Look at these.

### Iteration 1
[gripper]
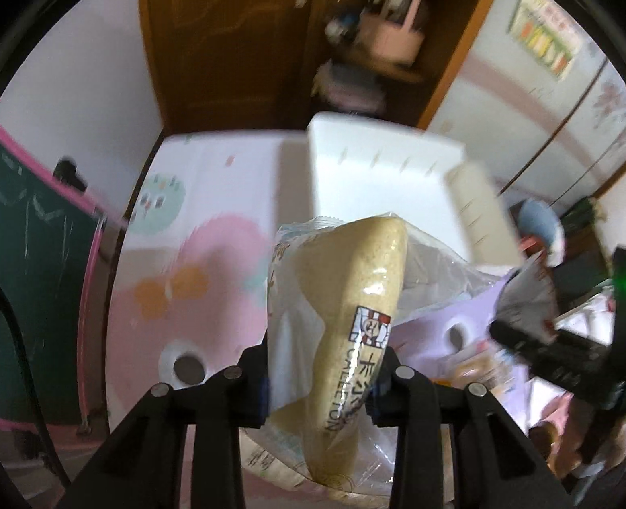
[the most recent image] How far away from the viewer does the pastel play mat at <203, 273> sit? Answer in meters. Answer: Approximately 0.299 m.
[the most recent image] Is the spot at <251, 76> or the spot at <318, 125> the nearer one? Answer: The spot at <318, 125>.

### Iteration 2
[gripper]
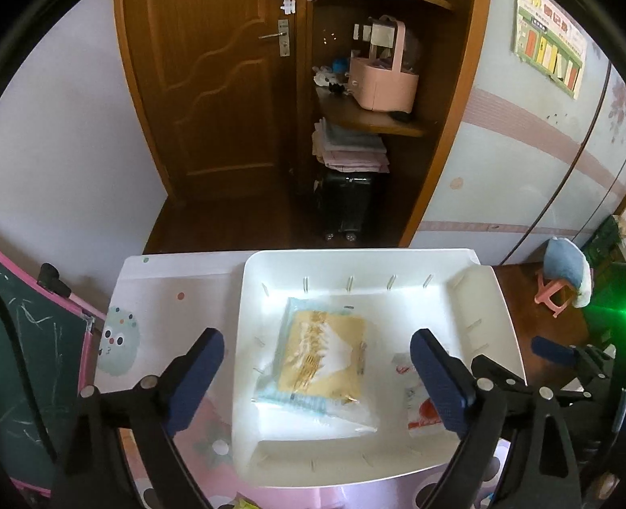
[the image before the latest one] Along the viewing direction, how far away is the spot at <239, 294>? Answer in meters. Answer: Approximately 0.295 m.
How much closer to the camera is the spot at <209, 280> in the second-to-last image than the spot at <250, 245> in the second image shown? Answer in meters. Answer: 0.940 m.
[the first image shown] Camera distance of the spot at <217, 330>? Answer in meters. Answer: Approximately 0.272 m.
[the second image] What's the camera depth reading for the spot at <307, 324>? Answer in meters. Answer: Approximately 0.284 m.
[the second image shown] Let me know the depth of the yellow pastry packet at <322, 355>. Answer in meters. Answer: Approximately 0.256 m.
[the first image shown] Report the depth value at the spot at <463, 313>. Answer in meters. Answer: Approximately 0.328 m.
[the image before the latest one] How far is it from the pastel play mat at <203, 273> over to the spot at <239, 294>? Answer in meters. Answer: Approximately 0.057 m.
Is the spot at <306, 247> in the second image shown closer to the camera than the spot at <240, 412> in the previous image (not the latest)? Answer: No.
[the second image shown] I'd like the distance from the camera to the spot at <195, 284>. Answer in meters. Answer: Approximately 0.348 m.
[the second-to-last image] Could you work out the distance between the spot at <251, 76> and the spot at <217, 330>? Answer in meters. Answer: Approximately 1.364 m.
